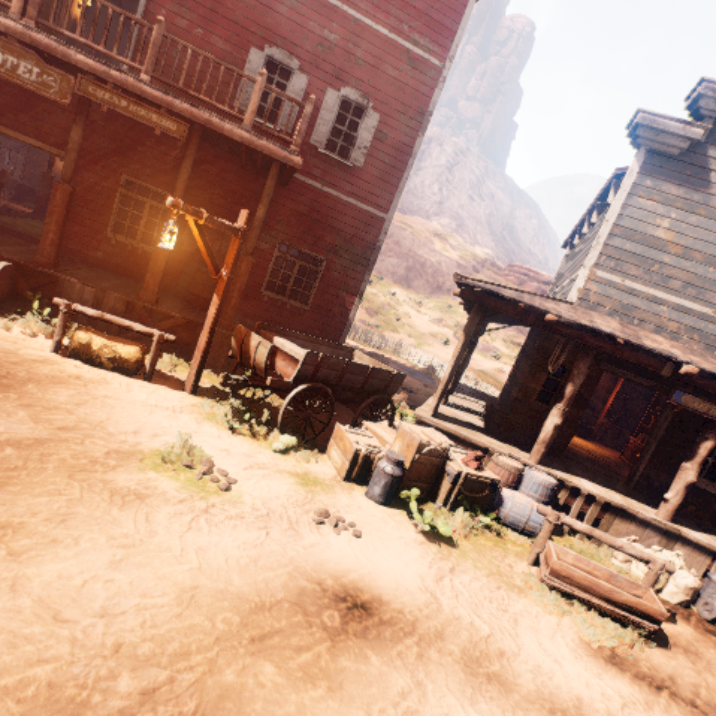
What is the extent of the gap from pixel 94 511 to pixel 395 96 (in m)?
12.5

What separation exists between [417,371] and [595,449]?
1310 centimetres

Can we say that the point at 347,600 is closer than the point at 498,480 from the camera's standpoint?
Yes

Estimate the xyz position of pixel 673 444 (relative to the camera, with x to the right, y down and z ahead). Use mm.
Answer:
(6770, 1898, 10168)

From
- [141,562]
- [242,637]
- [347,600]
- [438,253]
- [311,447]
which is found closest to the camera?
[242,637]

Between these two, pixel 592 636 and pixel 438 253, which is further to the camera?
pixel 438 253

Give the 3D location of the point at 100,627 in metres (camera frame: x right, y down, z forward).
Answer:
(-1.81, 1.91, 3.21)

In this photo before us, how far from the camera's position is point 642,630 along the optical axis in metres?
5.96

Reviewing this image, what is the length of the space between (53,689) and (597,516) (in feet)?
29.3

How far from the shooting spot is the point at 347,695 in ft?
11.2

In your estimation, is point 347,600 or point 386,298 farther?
point 386,298

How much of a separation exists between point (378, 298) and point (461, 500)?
31.8 metres

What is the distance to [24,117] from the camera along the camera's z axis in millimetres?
11510

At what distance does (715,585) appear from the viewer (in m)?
7.93

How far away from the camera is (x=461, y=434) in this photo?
370 inches

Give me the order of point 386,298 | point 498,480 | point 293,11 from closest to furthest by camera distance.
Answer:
1. point 498,480
2. point 293,11
3. point 386,298

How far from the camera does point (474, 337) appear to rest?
11.8 meters

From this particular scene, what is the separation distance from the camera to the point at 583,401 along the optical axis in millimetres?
10476

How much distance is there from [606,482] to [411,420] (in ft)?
16.2

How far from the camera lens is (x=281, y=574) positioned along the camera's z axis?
4537 mm

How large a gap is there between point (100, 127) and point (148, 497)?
34.4ft

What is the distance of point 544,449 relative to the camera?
359 inches

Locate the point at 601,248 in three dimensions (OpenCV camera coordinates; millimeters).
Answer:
(5209, -2279, 10498)
